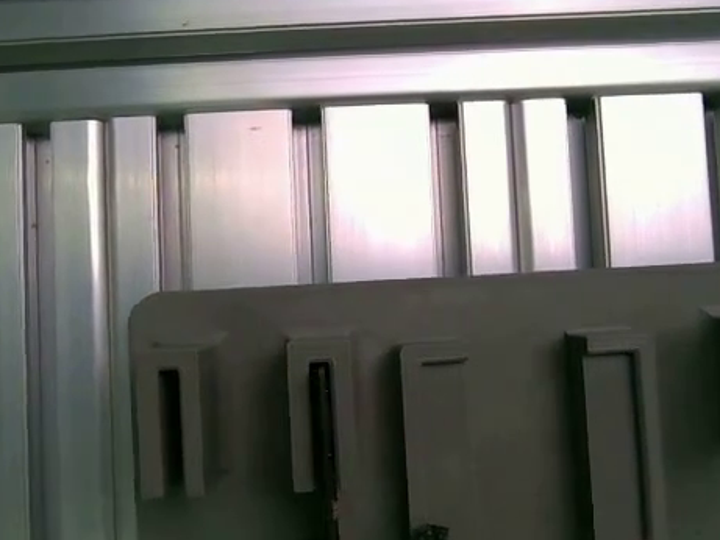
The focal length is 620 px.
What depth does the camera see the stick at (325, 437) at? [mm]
157 millimetres.
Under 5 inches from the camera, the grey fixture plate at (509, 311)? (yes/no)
No.
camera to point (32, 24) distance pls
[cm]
17 centimetres.
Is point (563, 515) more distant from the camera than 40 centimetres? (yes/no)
No.
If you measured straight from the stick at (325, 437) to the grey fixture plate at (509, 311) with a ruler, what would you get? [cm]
6 centimetres.
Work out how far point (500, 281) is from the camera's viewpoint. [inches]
7 inches.
